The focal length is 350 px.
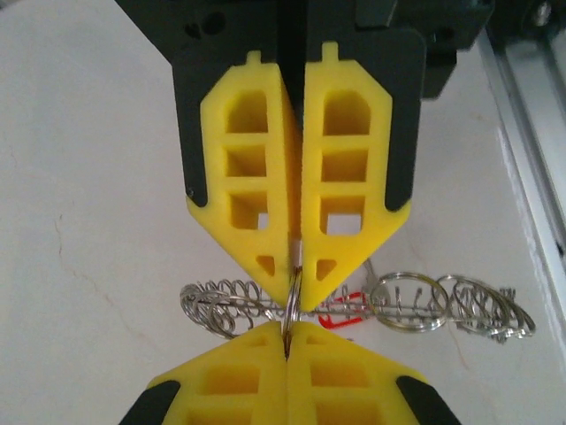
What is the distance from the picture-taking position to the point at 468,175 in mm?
272

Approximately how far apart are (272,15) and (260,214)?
0.171 ft

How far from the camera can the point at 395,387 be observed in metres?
0.06

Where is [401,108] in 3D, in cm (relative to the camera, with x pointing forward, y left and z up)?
(7.6, -2.6, 2.3)

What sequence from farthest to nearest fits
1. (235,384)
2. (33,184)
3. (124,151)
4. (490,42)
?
1. (33,184)
2. (124,151)
3. (490,42)
4. (235,384)

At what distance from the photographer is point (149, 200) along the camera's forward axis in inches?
14.85

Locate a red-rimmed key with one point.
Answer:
(350,311)

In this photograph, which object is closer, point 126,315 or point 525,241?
point 525,241

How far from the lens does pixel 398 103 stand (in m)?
0.08

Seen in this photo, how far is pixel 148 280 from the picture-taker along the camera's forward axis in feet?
1.16

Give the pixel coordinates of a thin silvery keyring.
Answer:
[293,297]

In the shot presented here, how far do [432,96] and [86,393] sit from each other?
1.325 feet

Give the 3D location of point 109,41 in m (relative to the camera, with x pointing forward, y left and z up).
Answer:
(0.468, 0.237, 0.232)

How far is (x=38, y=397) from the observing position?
36.7 centimetres

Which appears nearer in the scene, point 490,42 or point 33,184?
point 490,42

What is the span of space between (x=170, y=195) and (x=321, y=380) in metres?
0.33

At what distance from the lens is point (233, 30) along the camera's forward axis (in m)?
0.08

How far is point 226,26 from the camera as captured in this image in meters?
0.08

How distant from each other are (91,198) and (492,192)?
41.2cm
